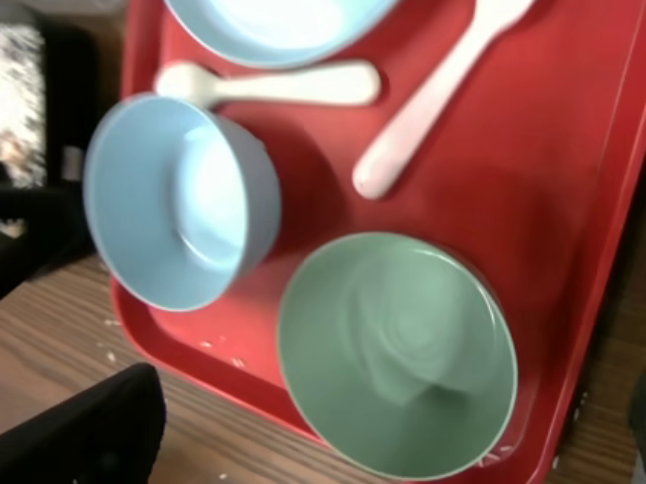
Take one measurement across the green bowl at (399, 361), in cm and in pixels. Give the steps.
Real size ≈ 11.6 cm
Opposite edges: (304, 263), (489, 448)
Apparent size = √((489 − 304)² + (448 − 263)²) = 262 px
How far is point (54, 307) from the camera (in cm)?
39.5
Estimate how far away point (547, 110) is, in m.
0.229
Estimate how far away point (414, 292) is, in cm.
26.3
